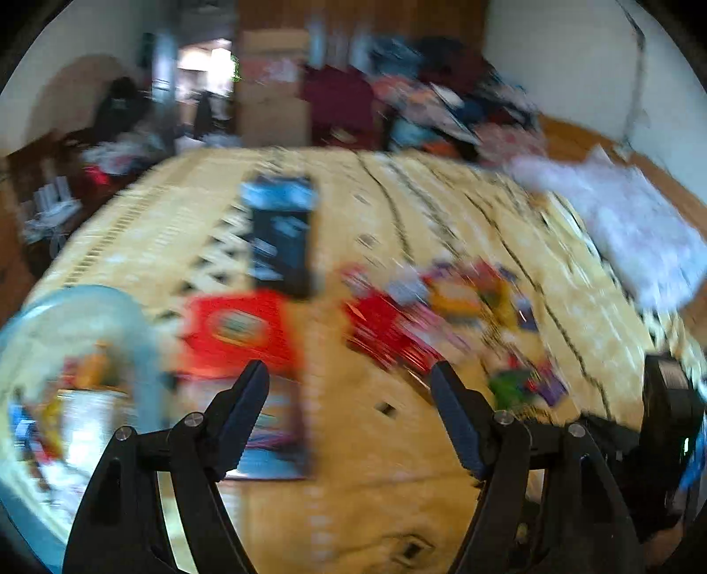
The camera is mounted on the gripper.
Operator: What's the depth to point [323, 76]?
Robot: Point [323, 76] sits about 1342mm away.
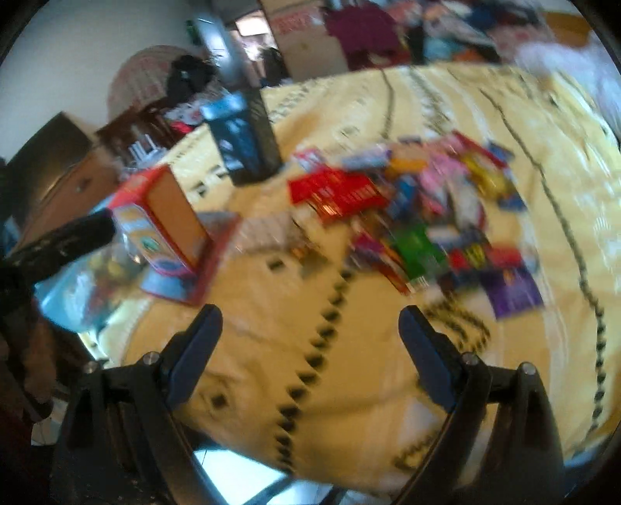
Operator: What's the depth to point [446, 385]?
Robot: Point [446, 385] sits about 61mm away.
